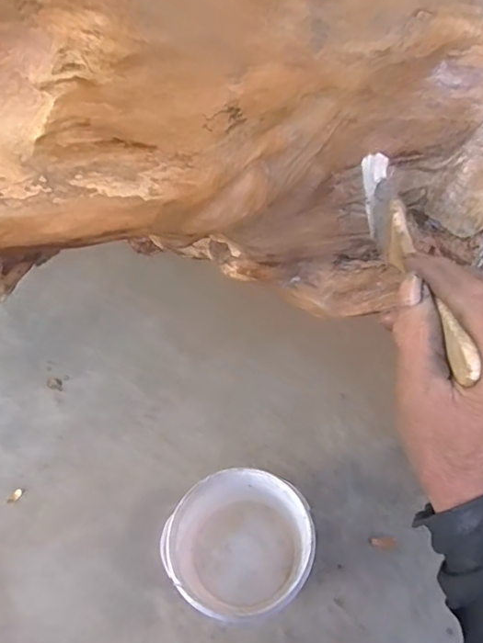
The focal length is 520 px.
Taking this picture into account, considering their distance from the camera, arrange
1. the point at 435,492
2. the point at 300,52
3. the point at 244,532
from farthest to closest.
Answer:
the point at 244,532 → the point at 300,52 → the point at 435,492

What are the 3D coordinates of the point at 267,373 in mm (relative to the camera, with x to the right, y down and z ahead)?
(41, 82, 793)

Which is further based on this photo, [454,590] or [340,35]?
[340,35]

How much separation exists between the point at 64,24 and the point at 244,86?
10.4 centimetres

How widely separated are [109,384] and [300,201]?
516mm

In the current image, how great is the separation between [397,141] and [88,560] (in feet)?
2.035

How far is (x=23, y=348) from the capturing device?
33.63 inches

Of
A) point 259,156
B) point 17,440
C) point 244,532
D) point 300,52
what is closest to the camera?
point 300,52

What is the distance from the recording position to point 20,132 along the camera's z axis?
0.225 m

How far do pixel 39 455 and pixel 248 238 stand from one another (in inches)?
19.87

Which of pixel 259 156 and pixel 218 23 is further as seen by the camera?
pixel 259 156

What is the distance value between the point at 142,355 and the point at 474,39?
0.623 metres

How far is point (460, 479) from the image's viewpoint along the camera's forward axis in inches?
10.07

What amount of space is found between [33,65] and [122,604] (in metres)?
0.642

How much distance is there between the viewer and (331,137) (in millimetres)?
377

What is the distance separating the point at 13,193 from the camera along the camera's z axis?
235 mm

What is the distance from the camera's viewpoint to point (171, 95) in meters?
0.260

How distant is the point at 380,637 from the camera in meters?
0.631

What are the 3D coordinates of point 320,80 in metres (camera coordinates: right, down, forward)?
(0.049, -0.143, 0.323)

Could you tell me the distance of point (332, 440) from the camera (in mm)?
754

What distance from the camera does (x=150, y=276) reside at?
0.906 meters

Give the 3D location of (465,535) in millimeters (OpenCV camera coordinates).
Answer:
(120, 115, 261)
